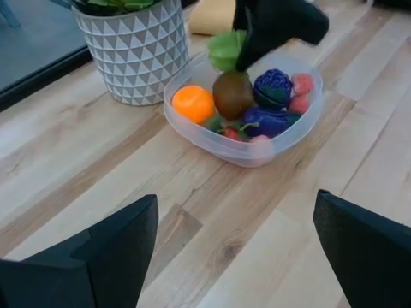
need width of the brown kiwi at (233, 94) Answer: About 4.7 cm
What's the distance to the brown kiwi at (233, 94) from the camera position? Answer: About 31.6 cm
